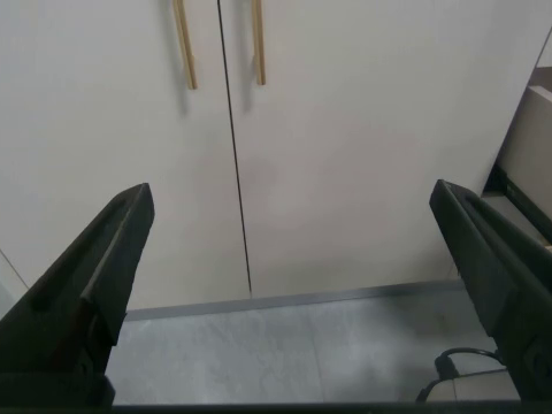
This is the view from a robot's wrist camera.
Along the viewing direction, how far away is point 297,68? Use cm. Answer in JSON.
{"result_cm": 46.5}
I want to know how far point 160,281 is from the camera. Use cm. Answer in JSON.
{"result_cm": 67.9}
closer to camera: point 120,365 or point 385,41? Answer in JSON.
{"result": "point 385,41"}
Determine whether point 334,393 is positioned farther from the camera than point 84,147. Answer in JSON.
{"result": true}
